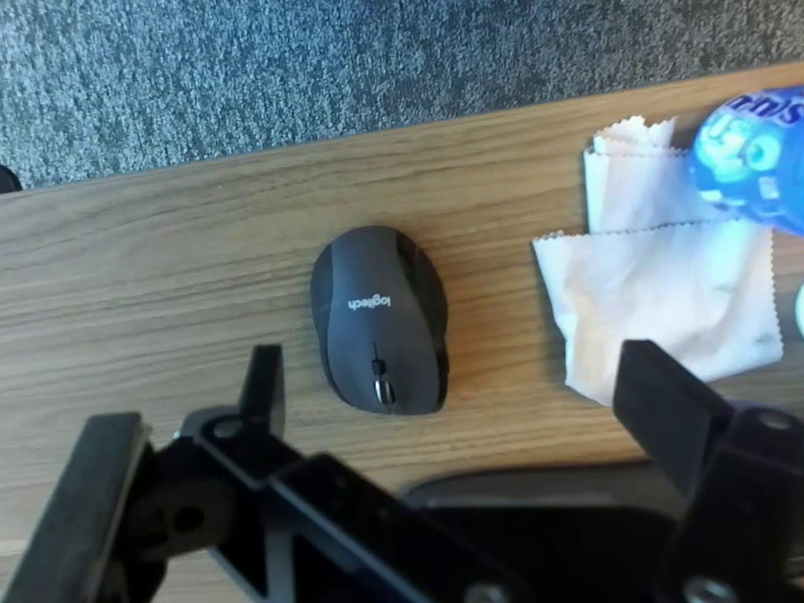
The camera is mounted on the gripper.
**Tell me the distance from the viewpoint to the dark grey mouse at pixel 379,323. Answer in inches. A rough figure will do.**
11 in

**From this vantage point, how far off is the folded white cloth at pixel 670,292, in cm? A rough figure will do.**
29 cm

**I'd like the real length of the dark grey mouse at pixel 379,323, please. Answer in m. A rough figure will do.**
0.09 m

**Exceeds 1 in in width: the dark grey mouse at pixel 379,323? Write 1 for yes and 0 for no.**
1

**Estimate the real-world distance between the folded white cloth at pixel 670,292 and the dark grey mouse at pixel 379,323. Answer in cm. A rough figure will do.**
14 cm

